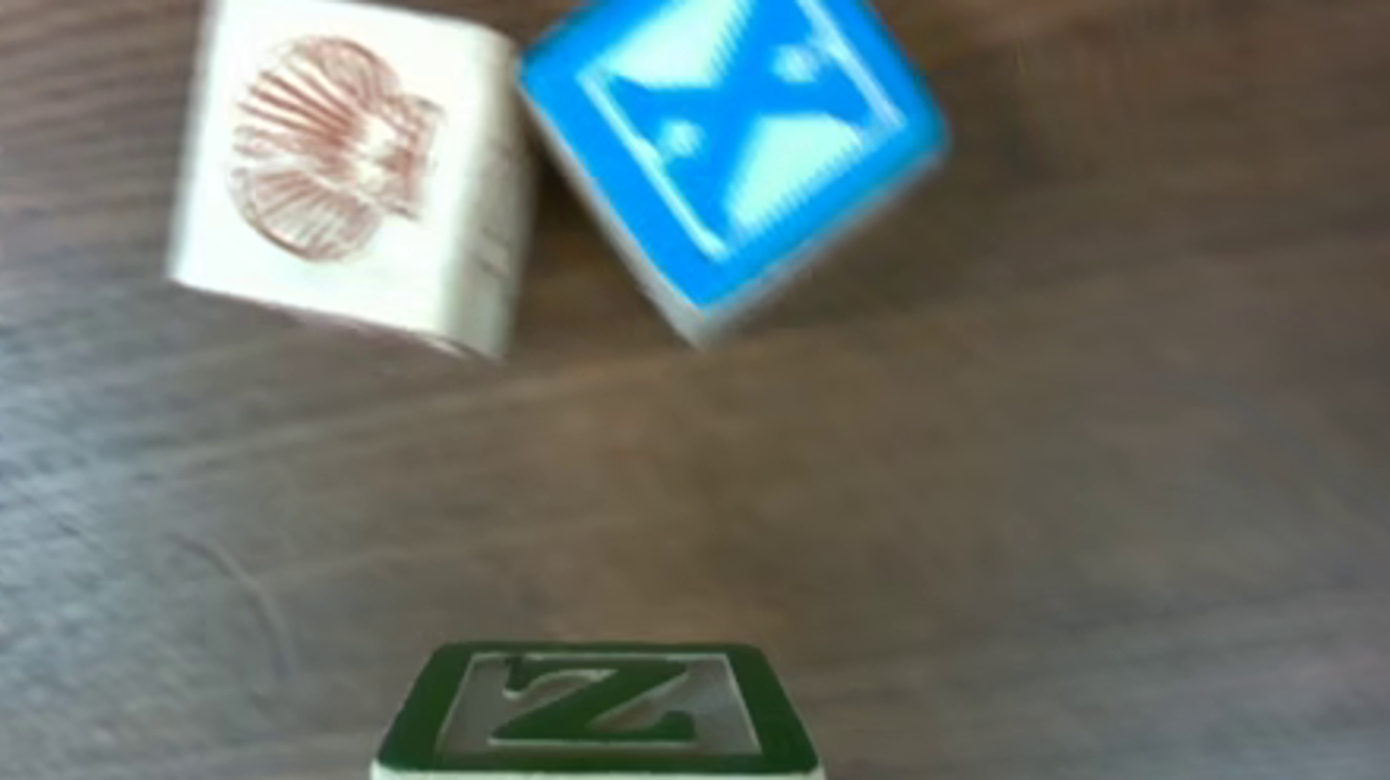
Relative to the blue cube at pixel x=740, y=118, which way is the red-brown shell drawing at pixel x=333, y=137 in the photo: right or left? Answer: Left.
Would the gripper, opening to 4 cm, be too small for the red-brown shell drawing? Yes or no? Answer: No.
